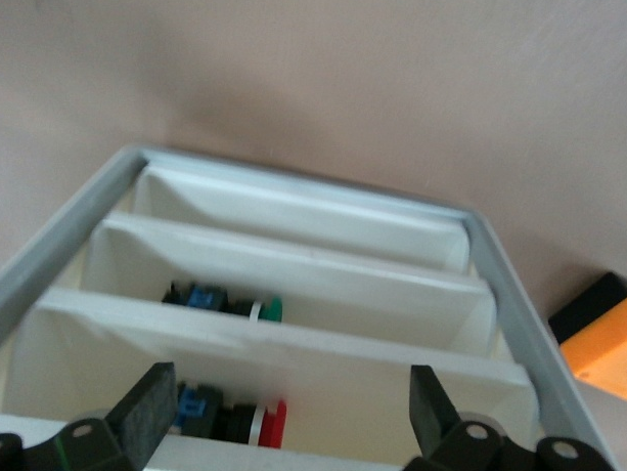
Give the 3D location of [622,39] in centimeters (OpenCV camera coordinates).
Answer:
(19.0, -12.1, 24.1)

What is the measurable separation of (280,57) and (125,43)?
10.8cm

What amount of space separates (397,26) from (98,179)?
0.711ft

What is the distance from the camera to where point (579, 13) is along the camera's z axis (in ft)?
0.773

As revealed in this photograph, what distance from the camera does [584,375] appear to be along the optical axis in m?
0.330

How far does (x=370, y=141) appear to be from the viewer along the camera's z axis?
0.296m

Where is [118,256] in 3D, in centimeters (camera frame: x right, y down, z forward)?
(-12.5, 1.3, 25.4)

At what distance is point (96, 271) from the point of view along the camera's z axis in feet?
0.790

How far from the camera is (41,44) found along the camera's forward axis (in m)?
0.279

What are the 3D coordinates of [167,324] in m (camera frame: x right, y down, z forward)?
(-0.072, 0.043, 0.195)

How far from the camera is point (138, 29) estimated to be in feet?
0.874

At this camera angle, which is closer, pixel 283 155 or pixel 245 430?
pixel 245 430

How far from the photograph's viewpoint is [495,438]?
101mm

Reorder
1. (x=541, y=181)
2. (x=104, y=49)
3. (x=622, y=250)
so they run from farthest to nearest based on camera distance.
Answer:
(x=622, y=250), (x=541, y=181), (x=104, y=49)

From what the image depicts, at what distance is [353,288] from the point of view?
10.28 inches

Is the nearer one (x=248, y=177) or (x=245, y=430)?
(x=245, y=430)

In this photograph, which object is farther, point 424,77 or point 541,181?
point 541,181

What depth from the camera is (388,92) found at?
0.899 ft

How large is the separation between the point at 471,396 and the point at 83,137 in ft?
1.093

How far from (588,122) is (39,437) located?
0.355 meters

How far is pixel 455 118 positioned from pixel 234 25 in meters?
0.163

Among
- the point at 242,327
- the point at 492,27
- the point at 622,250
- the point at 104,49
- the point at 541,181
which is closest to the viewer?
the point at 242,327

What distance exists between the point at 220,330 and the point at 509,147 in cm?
23.8
